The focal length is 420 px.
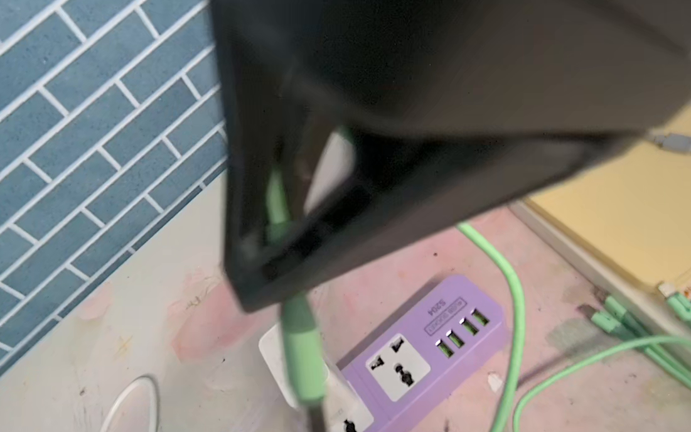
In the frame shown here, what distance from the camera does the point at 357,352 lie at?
1.129 feet

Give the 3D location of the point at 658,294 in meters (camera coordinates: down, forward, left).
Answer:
(0.043, 0.278, -0.182)

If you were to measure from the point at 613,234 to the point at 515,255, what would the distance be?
0.216 ft

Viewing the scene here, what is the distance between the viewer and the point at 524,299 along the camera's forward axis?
328 millimetres

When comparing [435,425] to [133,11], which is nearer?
[435,425]

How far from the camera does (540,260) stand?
34.1 cm

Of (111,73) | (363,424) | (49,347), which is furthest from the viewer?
(49,347)

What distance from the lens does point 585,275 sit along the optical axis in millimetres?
321

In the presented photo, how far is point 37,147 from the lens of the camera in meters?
0.407

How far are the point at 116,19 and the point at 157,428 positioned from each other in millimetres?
381

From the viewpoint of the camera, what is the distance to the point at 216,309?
419 mm

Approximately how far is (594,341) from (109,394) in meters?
0.421

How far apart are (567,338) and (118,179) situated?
47.3cm

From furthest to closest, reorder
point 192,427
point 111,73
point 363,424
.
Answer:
1. point 111,73
2. point 192,427
3. point 363,424

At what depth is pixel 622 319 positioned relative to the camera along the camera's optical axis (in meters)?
0.298

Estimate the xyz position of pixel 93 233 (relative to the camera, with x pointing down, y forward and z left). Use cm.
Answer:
(2.0, 48.6, 31.3)

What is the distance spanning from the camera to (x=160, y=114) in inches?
19.09

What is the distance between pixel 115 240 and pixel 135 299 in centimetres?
8.9

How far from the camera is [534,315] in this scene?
320 mm

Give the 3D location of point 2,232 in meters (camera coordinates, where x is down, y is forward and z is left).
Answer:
(0.017, 0.413, 0.373)

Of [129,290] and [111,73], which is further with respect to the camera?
[129,290]

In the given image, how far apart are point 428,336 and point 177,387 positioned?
0.777 ft

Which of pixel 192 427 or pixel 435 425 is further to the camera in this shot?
pixel 192 427
